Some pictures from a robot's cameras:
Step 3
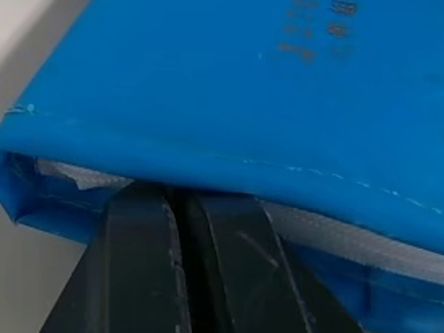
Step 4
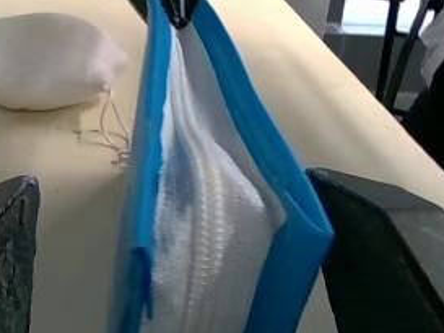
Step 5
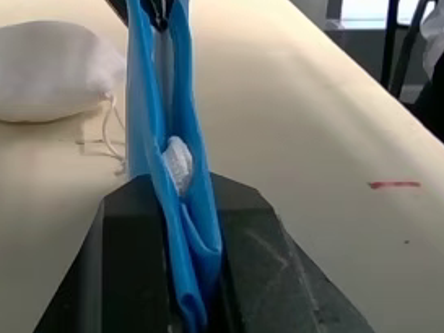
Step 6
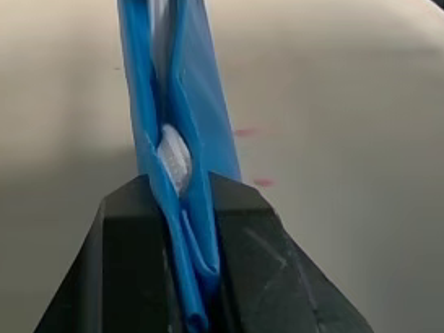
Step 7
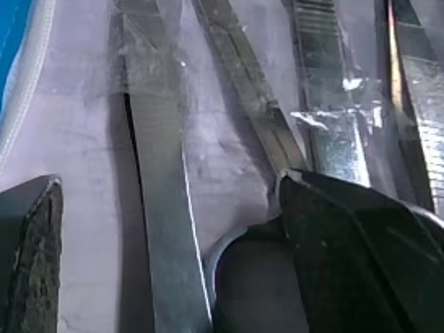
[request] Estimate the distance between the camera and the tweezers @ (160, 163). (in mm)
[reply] around 111 mm
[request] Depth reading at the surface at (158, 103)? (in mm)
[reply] around 118 mm
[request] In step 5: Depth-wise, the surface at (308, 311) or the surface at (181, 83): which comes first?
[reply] the surface at (308, 311)
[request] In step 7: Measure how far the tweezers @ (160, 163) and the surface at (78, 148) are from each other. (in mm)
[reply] around 15 mm
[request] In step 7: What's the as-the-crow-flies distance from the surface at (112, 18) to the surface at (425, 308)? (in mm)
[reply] around 87 mm
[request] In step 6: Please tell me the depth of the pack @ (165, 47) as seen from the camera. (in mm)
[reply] around 108 mm
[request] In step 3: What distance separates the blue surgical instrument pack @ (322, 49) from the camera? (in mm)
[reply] around 115 mm
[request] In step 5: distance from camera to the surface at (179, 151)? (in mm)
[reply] around 85 mm
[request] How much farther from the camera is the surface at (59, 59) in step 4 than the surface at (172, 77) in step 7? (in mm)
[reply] 174 mm
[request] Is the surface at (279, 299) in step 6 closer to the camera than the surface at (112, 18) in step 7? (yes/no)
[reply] yes
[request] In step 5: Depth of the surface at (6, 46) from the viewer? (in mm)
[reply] around 289 mm
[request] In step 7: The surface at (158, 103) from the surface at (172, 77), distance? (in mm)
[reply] around 8 mm
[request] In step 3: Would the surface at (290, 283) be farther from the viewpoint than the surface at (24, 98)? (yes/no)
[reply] no
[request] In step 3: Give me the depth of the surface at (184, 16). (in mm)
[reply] around 116 mm
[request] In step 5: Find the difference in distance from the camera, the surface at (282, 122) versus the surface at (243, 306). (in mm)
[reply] around 247 mm
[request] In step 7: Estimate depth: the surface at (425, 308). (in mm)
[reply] around 68 mm
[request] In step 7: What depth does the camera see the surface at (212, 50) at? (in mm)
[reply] around 130 mm
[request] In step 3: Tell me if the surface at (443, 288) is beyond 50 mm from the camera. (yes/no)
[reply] yes
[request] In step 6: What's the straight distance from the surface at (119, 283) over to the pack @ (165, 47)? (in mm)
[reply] around 53 mm
